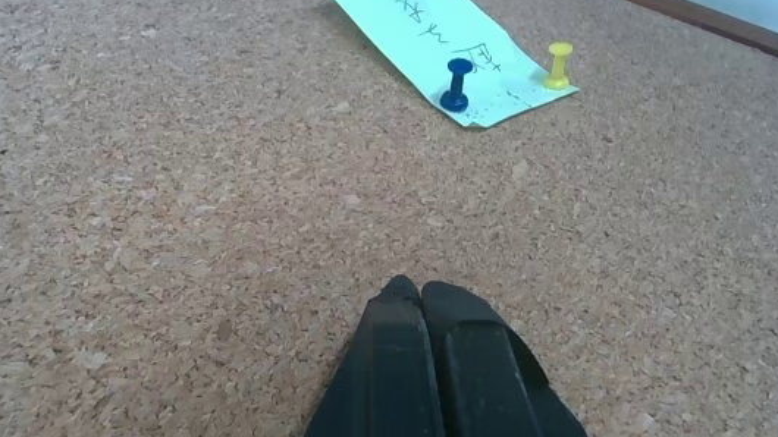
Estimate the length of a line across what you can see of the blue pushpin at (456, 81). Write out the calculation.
True span ~ 1.4 cm
Opposite edges: (452, 112), (459, 58)
Span in pixels = sqrt((459 - 452)**2 + (112 - 58)**2) = 54 px
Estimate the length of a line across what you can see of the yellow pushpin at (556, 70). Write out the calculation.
True span ~ 1.4 cm
Opposite edges: (556, 89), (558, 42)
Span in pixels = sqrt((558 - 556)**2 + (89 - 42)**2) = 47 px
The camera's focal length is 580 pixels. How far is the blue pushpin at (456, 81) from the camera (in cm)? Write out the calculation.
Distance = focal length * true span / span in pixels = 580 * 1.4 / 54 = 15.0 cm
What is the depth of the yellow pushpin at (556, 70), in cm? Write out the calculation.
Distance = focal length * true span / span in pixels = 580 * 1.4 / 47 = 17.3 cm
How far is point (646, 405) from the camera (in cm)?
10.5
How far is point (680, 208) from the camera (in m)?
0.146
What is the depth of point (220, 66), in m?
0.156
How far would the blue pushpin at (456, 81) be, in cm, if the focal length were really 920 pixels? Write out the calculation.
Distance = focal length * true span / span in pixels = 920 * 1.4 / 54 = 23.9 cm
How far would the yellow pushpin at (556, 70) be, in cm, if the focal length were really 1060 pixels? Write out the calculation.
Distance = focal length * true span / span in pixels = 1060 * 1.4 / 47 = 31.6 cm
